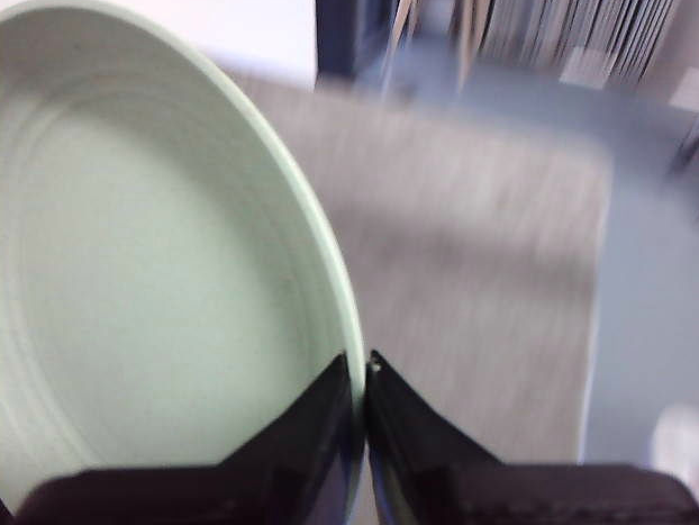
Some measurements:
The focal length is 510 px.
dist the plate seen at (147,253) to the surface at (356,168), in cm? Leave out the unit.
53.6
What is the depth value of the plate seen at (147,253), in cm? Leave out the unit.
16.6
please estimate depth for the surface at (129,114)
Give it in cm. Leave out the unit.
15.3
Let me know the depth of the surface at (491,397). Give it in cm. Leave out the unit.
42.5
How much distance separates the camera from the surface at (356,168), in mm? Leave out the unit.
682
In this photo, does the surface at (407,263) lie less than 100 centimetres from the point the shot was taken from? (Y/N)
Y
